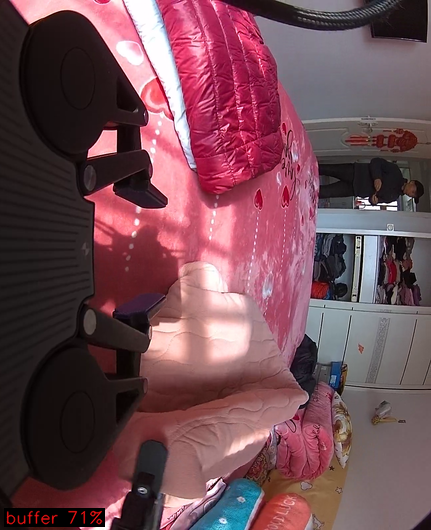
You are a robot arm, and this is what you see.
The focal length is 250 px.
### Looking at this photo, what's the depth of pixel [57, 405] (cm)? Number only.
4

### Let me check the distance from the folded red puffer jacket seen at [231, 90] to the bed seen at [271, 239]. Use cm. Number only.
46

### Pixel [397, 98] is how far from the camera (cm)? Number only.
138

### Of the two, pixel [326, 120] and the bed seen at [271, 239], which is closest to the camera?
bed seen at [271, 239]

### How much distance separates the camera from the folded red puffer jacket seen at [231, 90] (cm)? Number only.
27

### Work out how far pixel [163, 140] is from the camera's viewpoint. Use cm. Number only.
31

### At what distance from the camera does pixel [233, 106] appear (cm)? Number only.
28

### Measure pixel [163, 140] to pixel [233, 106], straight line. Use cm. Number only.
11

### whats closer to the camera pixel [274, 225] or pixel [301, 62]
pixel [274, 225]

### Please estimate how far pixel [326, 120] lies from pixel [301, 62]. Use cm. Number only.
76

